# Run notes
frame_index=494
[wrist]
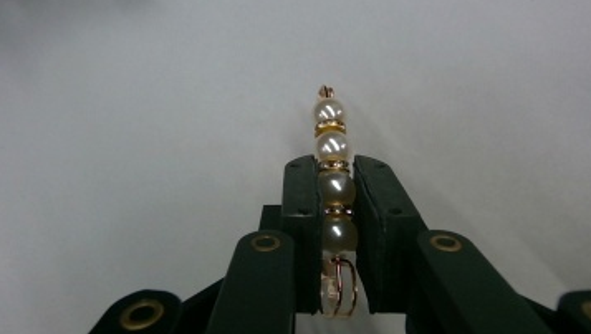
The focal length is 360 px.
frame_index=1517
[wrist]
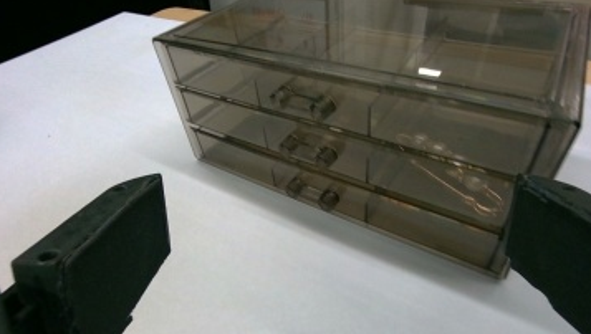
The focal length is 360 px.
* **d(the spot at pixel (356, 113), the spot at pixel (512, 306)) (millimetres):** 127
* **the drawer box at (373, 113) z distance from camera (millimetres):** 174
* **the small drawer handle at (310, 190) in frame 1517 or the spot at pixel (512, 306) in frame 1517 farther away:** small drawer handle at (310, 190) in frame 1517
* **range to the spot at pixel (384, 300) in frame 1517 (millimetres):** 193
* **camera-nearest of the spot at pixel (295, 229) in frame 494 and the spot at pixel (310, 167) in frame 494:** spot at pixel (295, 229) in frame 494
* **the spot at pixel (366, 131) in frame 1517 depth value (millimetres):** 184
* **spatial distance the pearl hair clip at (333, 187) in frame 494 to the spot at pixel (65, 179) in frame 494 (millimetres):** 106
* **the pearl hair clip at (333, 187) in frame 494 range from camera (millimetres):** 95
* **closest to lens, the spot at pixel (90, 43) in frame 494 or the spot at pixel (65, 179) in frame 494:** spot at pixel (65, 179) in frame 494
